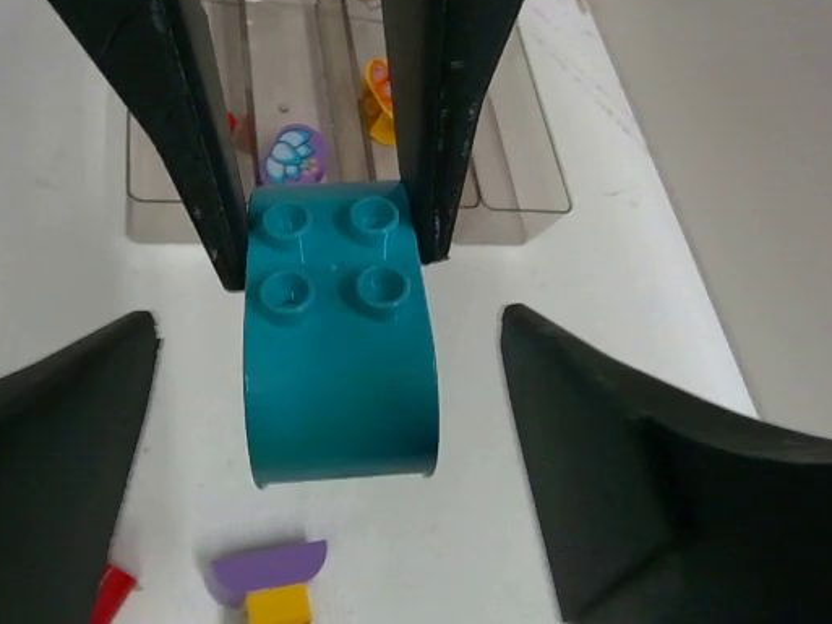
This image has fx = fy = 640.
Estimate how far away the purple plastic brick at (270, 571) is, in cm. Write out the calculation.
Physical size: about 5.8 cm
Edges: (216, 586), (325, 558)
Size in the image = sqrt((325 - 216)^2 + (586 - 558)^2) = 113 px
Depth = focal length * physical size / size in the image = 640 * 5.8 / 113 = 32.8 cm
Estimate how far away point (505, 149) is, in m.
0.559
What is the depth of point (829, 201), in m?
0.472
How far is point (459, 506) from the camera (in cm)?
41.2
